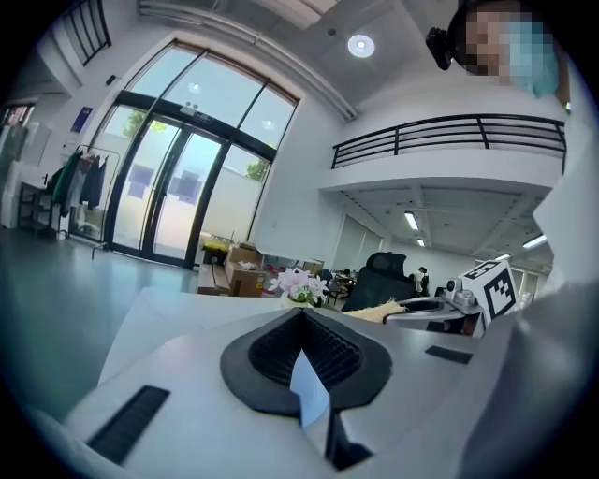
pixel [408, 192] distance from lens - 7.8 ft.
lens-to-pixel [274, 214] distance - 8.8 ft.
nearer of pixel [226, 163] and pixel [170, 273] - Pixel [170, 273].
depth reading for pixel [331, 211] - 11.6 ft.
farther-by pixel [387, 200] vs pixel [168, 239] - 4.0 ft.
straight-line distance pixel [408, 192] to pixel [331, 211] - 6.0 ft.
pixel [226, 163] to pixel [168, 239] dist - 5.6 ft.
